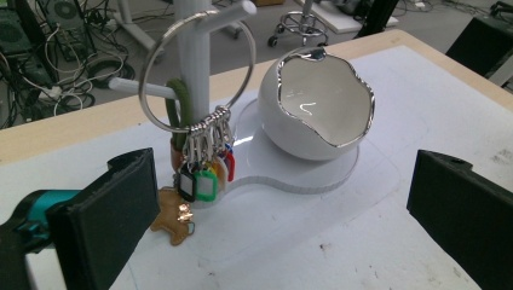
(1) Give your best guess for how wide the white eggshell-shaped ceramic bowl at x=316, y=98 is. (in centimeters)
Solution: 12.9
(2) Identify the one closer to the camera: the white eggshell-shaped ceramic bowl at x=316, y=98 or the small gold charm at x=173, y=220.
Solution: small gold charm
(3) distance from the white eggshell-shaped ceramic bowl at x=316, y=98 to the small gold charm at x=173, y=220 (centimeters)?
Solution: 22.8
